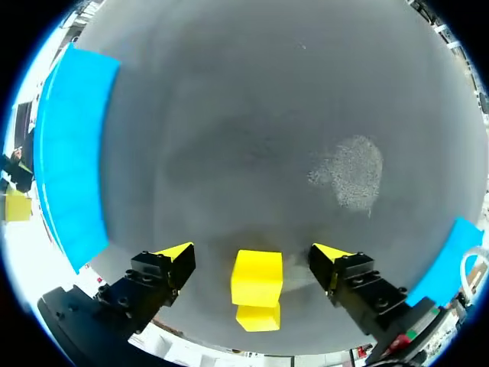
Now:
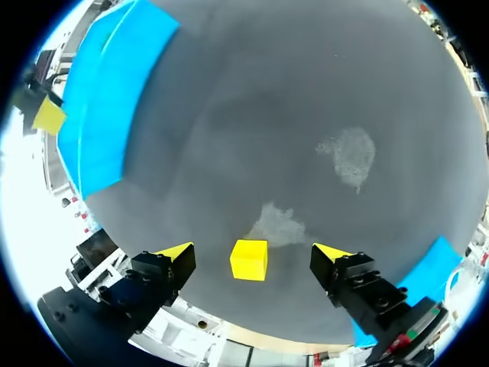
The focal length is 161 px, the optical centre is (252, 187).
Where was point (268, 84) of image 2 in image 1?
[227, 109]
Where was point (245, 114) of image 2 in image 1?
[208, 157]
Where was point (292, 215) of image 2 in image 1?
[295, 261]
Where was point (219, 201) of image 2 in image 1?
[209, 261]
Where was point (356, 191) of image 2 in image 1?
[368, 215]
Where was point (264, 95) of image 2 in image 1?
[225, 126]
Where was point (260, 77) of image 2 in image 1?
[215, 102]
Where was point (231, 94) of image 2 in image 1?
[185, 135]
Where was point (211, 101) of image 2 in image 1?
[165, 149]
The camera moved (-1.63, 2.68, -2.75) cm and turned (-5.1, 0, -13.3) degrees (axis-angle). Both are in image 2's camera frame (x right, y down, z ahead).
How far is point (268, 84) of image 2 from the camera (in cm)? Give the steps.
Same point in image 1: (227, 109)
Lens distortion: too large to triangulate
Estimated depth ≈ 11.1 cm
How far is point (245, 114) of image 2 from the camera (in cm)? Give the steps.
Same point in image 1: (208, 157)
Lens distortion: too large to triangulate
Estimated depth ≈ 12.3 cm
